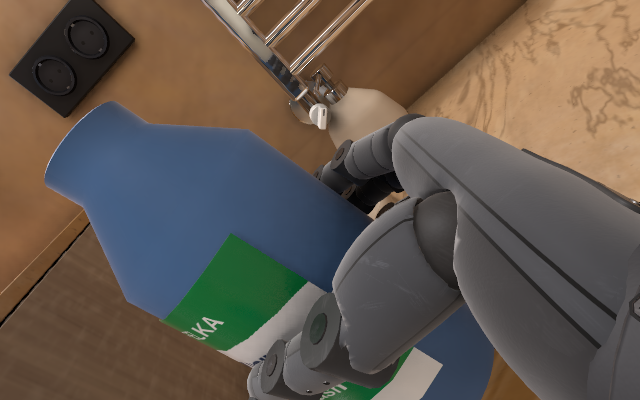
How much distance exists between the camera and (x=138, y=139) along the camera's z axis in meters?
0.138

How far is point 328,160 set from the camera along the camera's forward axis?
62.6cm

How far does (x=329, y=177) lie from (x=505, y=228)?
12.1 cm

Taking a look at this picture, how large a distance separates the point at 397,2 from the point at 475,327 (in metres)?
0.516

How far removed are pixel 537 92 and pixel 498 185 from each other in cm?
40.3

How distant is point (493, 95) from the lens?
1.500 ft

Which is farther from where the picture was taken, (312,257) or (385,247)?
(312,257)

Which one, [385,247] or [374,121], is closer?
[385,247]

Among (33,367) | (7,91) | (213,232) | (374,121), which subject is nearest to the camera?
(213,232)

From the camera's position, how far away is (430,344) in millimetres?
152

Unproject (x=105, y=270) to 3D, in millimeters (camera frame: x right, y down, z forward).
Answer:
(-213, 70, 359)

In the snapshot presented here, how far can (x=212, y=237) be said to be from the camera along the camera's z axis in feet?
0.405

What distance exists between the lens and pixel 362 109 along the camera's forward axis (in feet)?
1.543

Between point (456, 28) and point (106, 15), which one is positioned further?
point (456, 28)

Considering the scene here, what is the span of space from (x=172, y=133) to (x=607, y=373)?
14.3 cm

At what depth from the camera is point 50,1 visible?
47.3 centimetres

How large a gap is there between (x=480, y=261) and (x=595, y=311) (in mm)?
20

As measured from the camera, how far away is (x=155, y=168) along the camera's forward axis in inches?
5.10

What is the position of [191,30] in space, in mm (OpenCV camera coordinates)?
(-182, -241, 512)

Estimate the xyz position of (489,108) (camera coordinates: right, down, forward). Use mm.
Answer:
(209, -113, 445)

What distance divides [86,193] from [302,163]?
492 millimetres

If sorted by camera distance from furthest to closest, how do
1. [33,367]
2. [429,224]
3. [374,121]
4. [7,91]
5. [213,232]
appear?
1. [7,91]
2. [374,121]
3. [33,367]
4. [213,232]
5. [429,224]

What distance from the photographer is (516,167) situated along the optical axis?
7.8 centimetres
